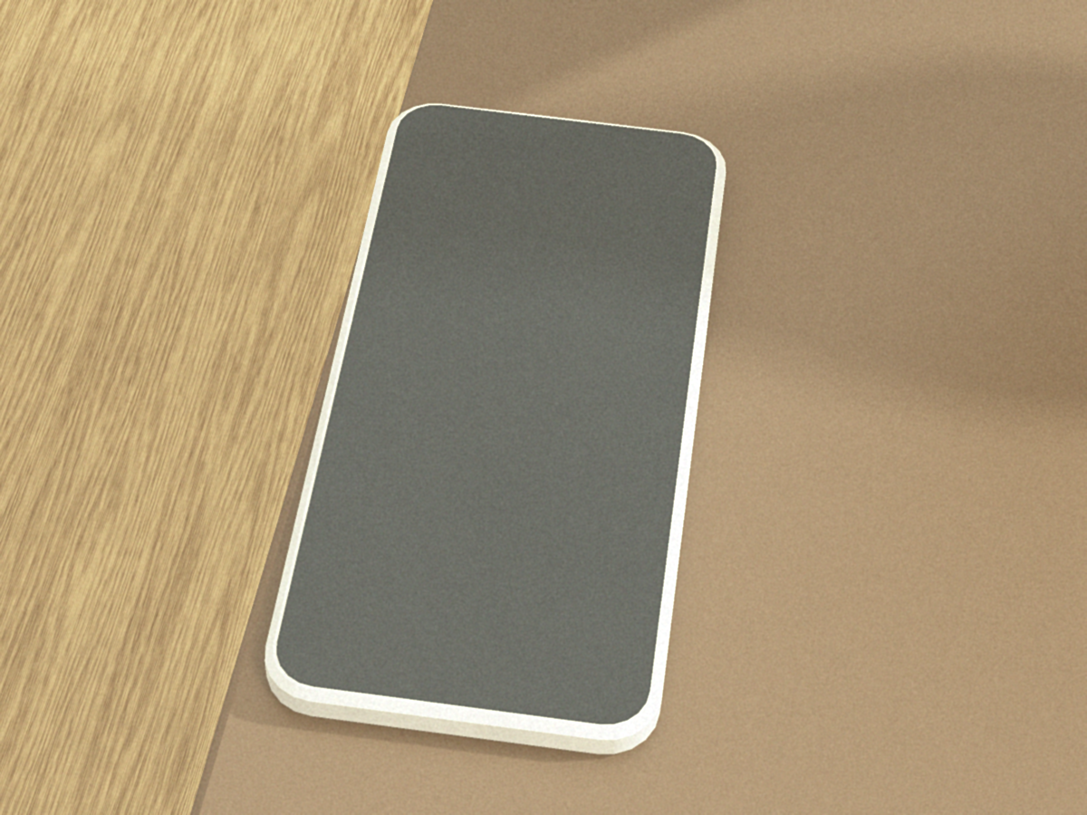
Question: Distance of the point at 470,429 relative to the phone at 506,435 in cm?
Answer: Roughly 0.7 cm.

Question: I want to know how far the point at 526,339 is from the point at 540,684. (in cm)
Answer: Roughly 7.7 cm.

Question: I want to know how far the phone at 506,435 is from the camera. (in cm)
Answer: Roughly 46.8 cm.

Question: The point at 386,129 and the point at 526,339: which of them is farther from the lens?
Answer: The point at 386,129.

